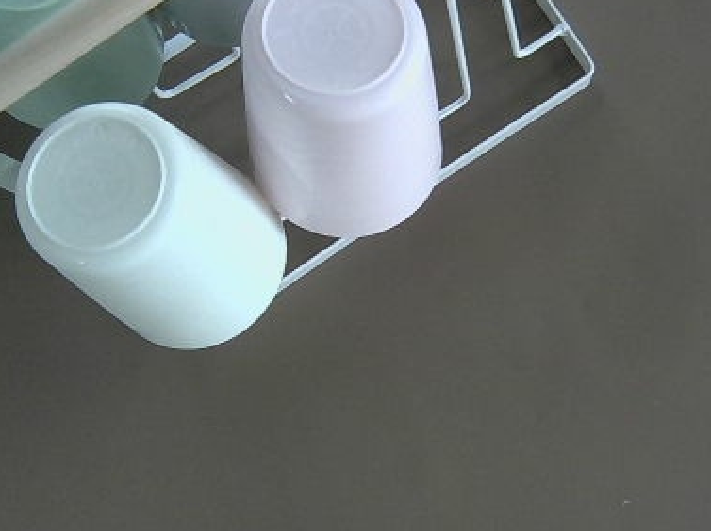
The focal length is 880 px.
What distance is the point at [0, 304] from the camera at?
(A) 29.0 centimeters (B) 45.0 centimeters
B
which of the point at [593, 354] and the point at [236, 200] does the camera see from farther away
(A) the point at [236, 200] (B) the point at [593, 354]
B
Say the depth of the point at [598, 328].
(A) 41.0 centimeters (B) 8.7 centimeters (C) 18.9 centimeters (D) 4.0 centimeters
A
